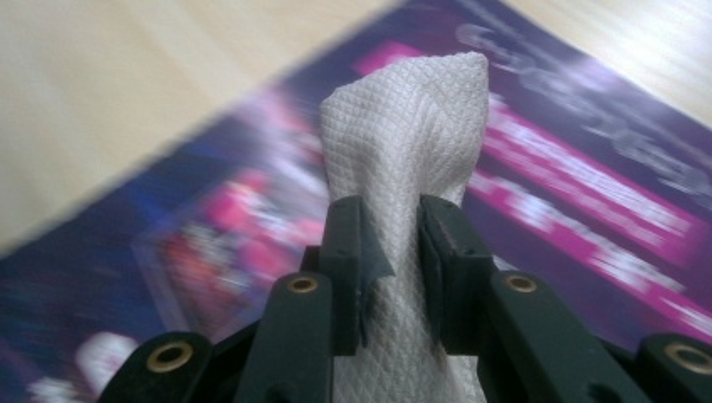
> what is distance of the folded white paper towel at (403, 151) to the camera
(Unit: cm) Leave out the unit.
9.2
> Out of point (460, 341) and point (581, 298), which is closer in?
point (460, 341)
> Distance of point (61, 131) from the lens in cm? Leave out the unit.
13.7
> Please report the distance between the lens and point (32, 130). (Unit: cm) Leave out the unit.
13.7
> Is point (192, 319) more distant from the camera than 20 centimeters?
no
